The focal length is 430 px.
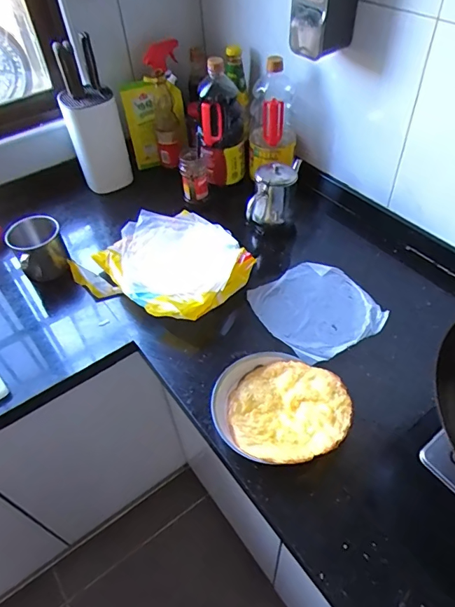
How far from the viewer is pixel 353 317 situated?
807 mm

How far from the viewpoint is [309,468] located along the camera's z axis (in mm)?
639

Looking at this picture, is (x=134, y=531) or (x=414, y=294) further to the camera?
(x=134, y=531)

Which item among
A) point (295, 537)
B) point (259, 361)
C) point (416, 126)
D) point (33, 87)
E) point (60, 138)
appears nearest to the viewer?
point (295, 537)

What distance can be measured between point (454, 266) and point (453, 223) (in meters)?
0.084

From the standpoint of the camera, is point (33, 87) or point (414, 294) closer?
point (414, 294)

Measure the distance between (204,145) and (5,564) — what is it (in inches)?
44.94

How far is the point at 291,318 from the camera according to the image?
2.689ft

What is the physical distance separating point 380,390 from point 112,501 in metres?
0.925

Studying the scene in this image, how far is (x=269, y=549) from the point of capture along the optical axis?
1.280m

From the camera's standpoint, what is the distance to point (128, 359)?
1.153 meters

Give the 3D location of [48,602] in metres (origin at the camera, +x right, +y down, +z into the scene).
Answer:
(-0.475, 0.793, 1.145)

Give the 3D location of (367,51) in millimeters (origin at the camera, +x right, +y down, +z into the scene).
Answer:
(262, -472, 809)

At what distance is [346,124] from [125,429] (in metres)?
0.979

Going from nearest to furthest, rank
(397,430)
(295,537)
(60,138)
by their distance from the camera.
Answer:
(295,537) → (397,430) → (60,138)

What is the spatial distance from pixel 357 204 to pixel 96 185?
67.7 cm

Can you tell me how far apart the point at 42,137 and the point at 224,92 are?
0.480 m

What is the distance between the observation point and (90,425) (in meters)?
1.176

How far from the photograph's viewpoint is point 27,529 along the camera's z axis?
1.072 meters

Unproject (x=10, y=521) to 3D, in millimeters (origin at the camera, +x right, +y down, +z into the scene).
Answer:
(-516, 519, 1027)

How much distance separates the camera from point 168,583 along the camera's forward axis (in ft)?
4.089

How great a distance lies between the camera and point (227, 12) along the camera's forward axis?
1.085 metres
